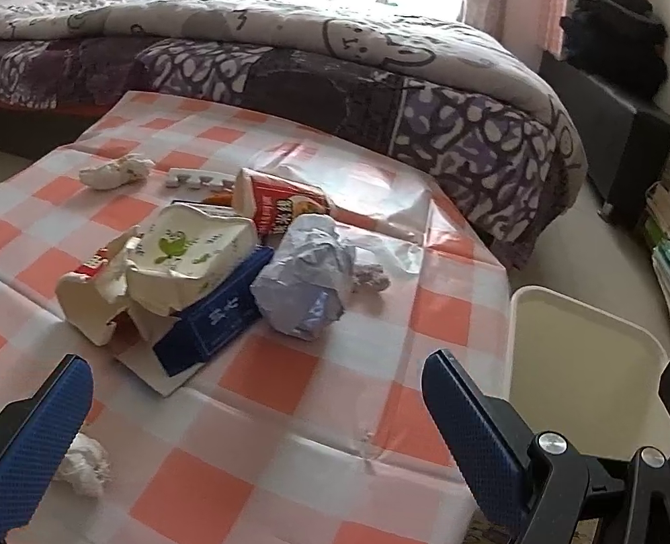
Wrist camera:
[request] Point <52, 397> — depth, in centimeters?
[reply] 7.6 centimeters from the camera.
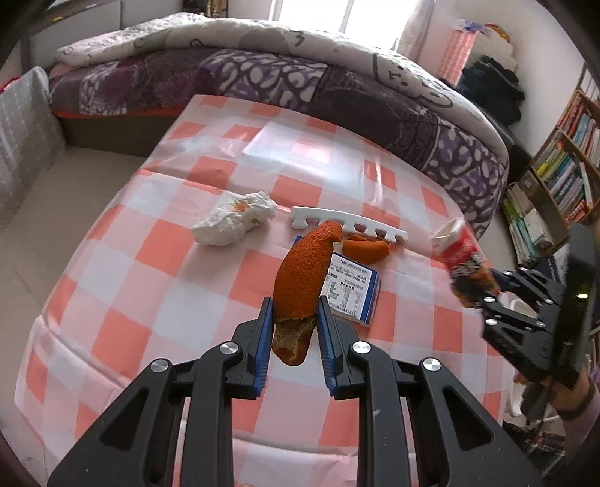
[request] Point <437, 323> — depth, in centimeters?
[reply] 22.9 centimeters from the camera.
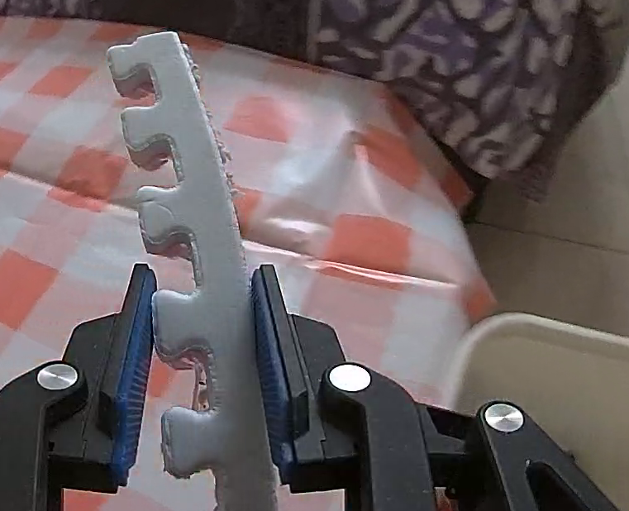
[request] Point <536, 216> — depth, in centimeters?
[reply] 69.9 centimeters from the camera.
